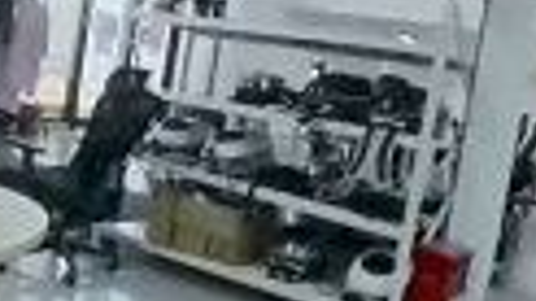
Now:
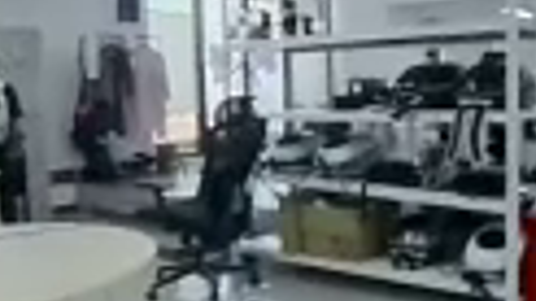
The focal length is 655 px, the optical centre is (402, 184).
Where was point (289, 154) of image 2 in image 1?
[174, 140]
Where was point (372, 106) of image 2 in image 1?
[276, 106]
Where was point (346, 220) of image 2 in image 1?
[226, 219]
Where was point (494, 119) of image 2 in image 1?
[404, 143]
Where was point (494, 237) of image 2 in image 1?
[381, 262]
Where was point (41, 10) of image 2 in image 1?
out of view
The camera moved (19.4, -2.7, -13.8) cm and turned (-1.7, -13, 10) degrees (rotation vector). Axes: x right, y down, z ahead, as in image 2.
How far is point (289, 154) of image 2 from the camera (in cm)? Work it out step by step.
Match in image 1: (174, 140)
Lens distortion: too large to triangulate
Depth by eye ~ 374.3 cm
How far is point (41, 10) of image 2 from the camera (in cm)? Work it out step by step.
Match in image 1: out of view, so can't triangulate
Depth by eye ~ 506.1 cm
